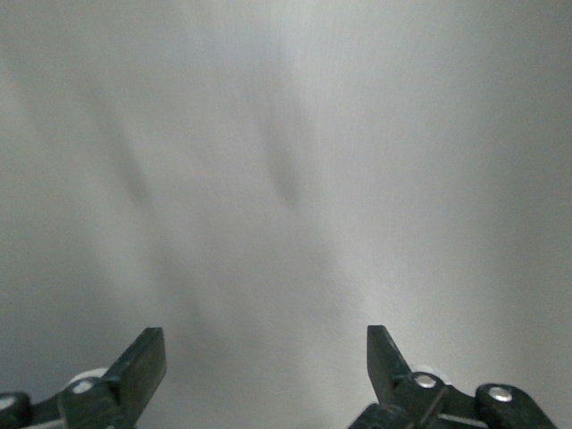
depth reading for point column 351, row 192 (millimetres)	222
depth margin point column 408, row 290 over point column 384, row 371 (millimetres)	117
point column 418, row 318 range from camera (millimetres)	245
camera depth of point column 533, row 319 (millimetres)	245
